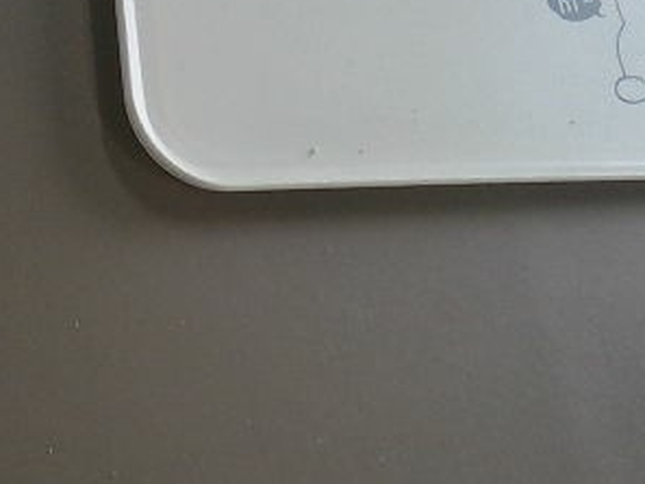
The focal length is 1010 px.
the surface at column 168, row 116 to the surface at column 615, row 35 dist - 21 cm.
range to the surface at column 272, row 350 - 35 cm.
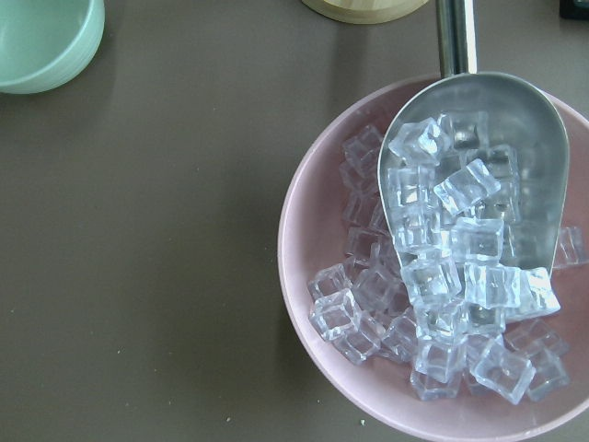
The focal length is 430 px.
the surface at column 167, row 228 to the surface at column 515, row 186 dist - 25 cm.
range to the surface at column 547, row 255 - 23 cm.
